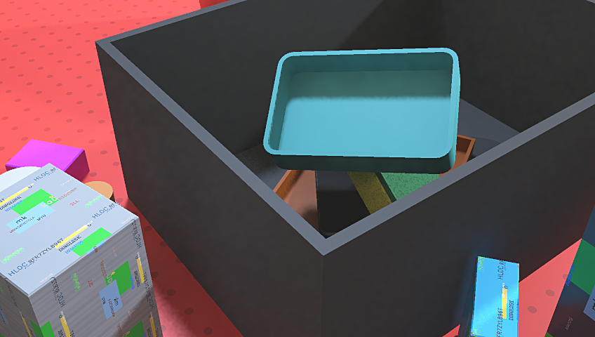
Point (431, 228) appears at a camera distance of 41.5 cm.
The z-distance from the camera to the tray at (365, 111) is 54.1 cm.
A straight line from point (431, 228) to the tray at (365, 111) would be 15.5 cm long.
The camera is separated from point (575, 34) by 62.6 cm.
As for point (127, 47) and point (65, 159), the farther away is point (65, 159).
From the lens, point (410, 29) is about 76.8 cm away.
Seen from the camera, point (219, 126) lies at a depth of 66.3 cm.
